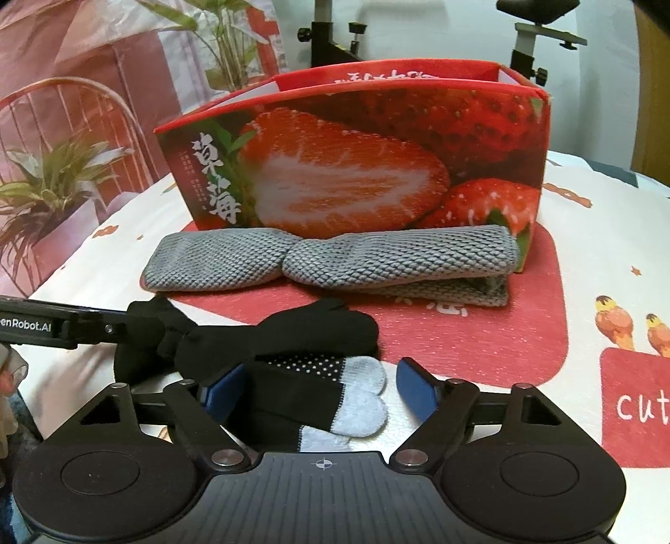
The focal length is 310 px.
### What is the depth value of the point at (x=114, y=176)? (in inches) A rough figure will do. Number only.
17

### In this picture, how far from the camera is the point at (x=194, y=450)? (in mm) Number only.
62

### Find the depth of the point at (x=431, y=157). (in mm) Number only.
162

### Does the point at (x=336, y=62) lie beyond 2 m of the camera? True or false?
false

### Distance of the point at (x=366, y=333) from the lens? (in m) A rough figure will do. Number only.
0.16

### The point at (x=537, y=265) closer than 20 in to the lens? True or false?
true

